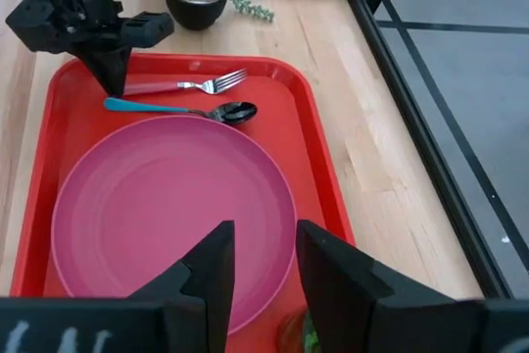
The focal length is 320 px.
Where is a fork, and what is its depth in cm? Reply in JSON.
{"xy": [217, 84], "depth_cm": 45.2}
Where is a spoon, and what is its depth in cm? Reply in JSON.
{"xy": [233, 113], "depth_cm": 41.4}
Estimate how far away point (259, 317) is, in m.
0.323
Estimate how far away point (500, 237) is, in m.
1.439
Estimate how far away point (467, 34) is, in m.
2.150
